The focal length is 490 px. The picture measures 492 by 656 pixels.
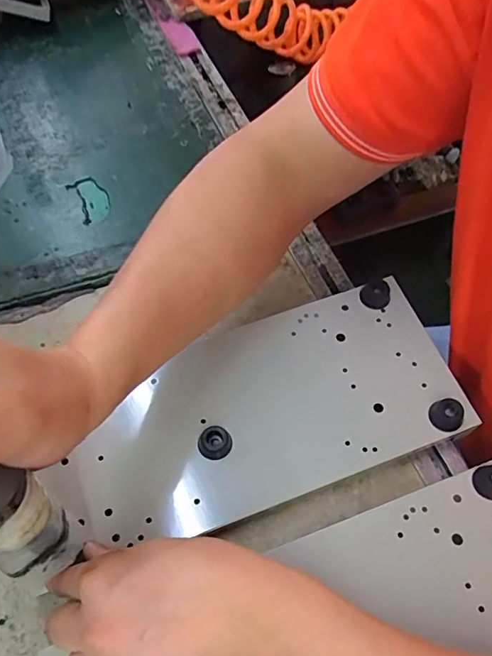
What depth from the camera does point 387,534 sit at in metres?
0.310

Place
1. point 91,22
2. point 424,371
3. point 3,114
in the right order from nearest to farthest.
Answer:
point 424,371, point 3,114, point 91,22

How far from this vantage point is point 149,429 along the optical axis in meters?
0.356

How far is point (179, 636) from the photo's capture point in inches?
8.48

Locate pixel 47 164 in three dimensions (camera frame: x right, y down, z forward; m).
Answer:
(-0.214, -0.166, 0.578)

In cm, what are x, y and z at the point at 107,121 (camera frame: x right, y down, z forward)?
(-16.0, -22.9, 62.9)

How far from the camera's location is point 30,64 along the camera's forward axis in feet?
2.290

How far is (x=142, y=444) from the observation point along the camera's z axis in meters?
0.352

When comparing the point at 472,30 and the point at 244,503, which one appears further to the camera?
the point at 244,503

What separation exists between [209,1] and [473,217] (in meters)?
0.396

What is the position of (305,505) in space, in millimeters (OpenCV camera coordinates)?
(45, 137, 350)

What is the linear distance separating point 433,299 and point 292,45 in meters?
1.072

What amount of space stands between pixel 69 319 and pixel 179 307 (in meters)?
0.199

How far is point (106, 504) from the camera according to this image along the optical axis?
1.083 ft

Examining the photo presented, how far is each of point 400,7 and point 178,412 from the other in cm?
27.9

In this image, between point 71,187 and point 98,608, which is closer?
point 98,608

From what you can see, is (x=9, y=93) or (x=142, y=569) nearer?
(x=142, y=569)

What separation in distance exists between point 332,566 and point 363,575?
22 mm

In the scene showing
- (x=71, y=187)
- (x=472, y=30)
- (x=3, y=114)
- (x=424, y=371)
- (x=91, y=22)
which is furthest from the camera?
(x=91, y=22)

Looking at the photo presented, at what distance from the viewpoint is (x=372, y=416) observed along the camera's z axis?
0.368 meters

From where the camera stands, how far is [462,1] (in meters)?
0.277

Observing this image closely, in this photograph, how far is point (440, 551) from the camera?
30.3 cm

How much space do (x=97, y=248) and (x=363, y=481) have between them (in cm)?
33.3
